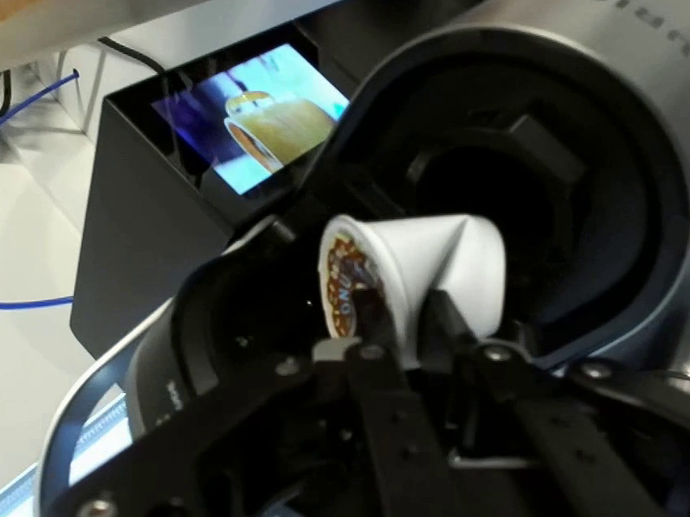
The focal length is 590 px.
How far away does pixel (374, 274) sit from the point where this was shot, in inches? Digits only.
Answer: 6.7
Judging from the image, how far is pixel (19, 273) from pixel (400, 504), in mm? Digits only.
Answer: 832
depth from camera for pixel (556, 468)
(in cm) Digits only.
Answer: 8.9
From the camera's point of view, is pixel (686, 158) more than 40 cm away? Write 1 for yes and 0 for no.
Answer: 0
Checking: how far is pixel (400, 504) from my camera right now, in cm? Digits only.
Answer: 7.6
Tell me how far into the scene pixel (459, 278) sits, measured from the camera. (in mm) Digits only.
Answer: 166
